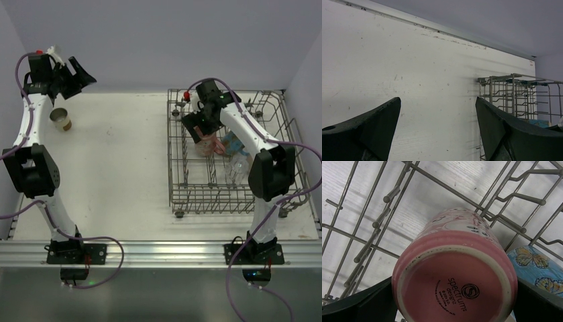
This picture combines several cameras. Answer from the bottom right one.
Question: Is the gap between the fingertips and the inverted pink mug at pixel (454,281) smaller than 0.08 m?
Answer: yes

